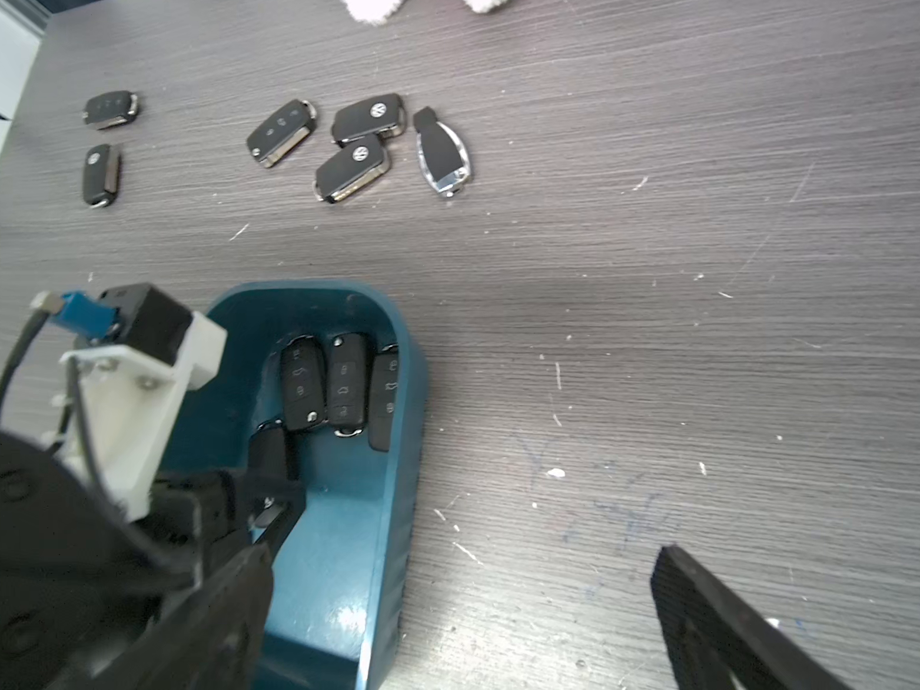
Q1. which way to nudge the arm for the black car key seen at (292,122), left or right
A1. left

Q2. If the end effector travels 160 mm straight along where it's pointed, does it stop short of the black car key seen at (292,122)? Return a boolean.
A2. True

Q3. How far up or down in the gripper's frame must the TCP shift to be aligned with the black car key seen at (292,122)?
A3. 92 mm up

